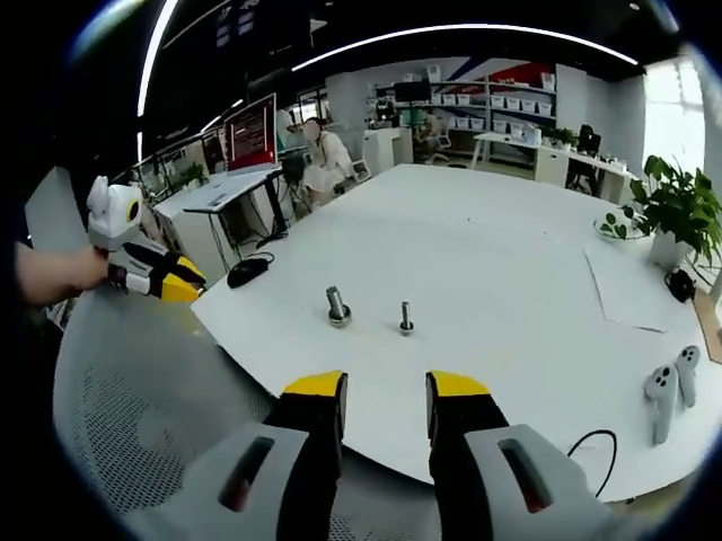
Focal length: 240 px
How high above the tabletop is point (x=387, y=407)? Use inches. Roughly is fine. 0 in
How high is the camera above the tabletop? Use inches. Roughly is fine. 11 in
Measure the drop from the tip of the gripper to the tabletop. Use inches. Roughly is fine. 6 in
